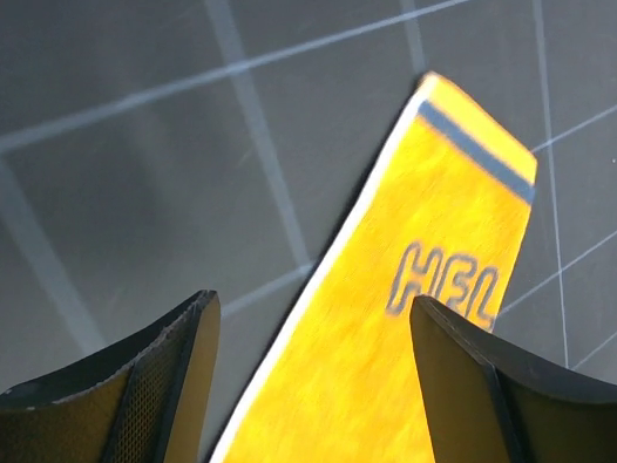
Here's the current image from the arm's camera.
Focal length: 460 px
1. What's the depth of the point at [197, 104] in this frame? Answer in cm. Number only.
20.9
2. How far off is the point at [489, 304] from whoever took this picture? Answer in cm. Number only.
32.3
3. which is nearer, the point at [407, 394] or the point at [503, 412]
point at [503, 412]
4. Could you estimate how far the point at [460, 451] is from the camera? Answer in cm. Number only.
9.6
